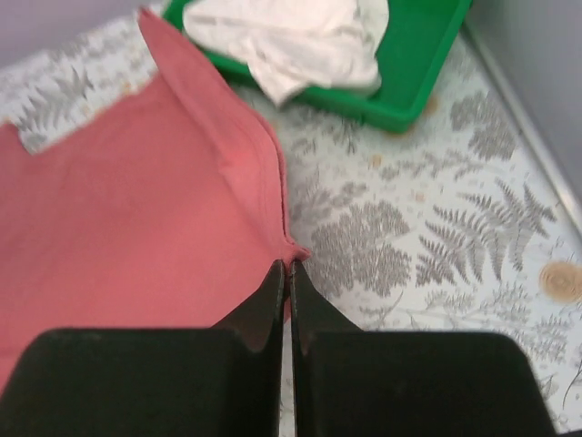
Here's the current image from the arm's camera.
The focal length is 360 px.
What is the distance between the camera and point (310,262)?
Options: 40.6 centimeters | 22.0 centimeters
40.6 centimeters
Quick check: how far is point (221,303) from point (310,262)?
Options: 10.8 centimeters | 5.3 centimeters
10.8 centimeters
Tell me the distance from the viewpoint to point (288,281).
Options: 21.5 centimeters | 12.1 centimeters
12.1 centimeters
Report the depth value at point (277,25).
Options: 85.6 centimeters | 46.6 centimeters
46.6 centimeters
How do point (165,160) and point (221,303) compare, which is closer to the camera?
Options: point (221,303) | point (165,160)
point (221,303)
